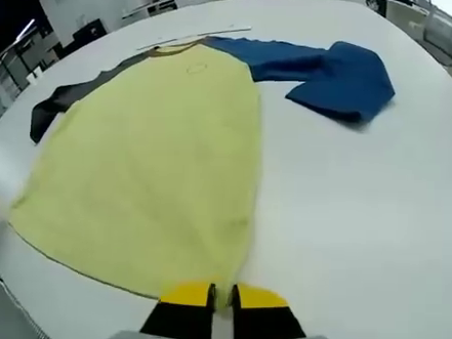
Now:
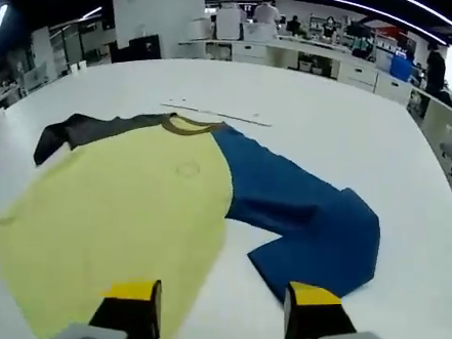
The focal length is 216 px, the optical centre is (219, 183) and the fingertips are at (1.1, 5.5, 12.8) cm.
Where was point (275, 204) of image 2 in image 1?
[285, 61]
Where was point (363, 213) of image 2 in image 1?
[362, 52]
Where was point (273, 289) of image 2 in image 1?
[322, 112]
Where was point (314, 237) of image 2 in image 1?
[331, 74]
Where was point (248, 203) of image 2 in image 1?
[264, 66]
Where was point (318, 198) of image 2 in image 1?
[318, 54]
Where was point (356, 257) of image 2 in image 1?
[373, 79]
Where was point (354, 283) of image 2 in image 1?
[380, 100]
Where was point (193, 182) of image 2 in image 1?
[206, 73]
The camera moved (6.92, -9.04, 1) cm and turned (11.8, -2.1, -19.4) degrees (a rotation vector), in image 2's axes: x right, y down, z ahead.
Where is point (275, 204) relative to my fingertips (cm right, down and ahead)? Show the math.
Same point in image 1: (285, 61)
Lens distortion: too large to triangulate
Estimated depth ≈ 24.3 cm
Right of the camera = (x − centre x) × depth ÷ focal length = (275 − 219) × 24.3 ÷ 216 = 6.3 cm
Down from the camera = (y − centre y) × depth ÷ focal length = (204 − 183) × 24.3 ÷ 216 = 2.4 cm
Offset = (right, down, depth) − fingertips = (6.3, 2.4, 24.3) − (1.1, 5.5, 12.8) = (5.2, -3.1, 11.5) cm
Between the fingers? no
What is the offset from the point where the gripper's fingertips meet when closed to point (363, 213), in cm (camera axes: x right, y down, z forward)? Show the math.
Same point in image 1: (362, 52)
Lens distortion: too large to triangulate
Estimated depth ≈ 19.5 cm
Right of the camera ≈ 15.5 cm
Down from the camera ≈ 3.2 cm
Offset = (right, down, depth) − fingertips = (15.5, 3.2, 19.5) − (1.1, 5.5, 12.8) = (14.4, -2.3, 6.7) cm
Between the fingers? no
